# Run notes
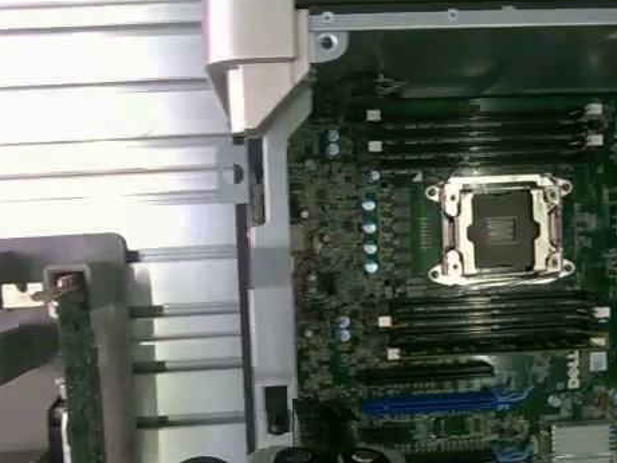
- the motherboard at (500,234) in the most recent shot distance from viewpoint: 36.3 cm.
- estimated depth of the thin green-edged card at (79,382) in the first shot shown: 30.1 cm.
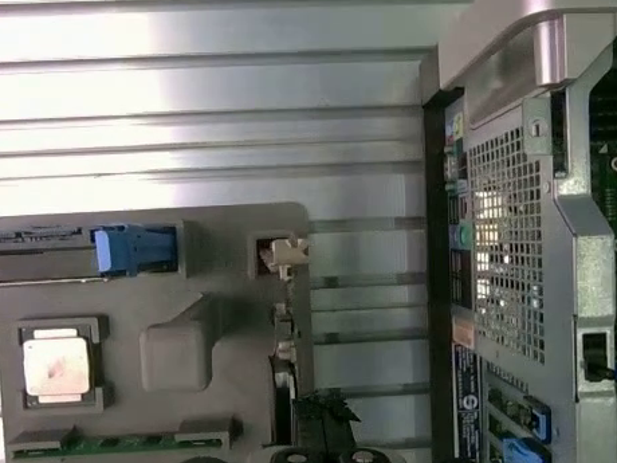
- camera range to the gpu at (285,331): 29.7 cm.
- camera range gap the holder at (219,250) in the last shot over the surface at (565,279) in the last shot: 14.8 cm.
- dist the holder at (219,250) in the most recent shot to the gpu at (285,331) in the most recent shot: 9.5 cm.
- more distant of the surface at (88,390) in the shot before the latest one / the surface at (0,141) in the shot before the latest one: The surface at (0,141) in the shot before the latest one.
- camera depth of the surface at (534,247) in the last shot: 24.6 cm.
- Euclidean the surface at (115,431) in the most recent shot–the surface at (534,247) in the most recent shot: 29.5 cm.
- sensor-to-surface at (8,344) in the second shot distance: 35.2 cm.
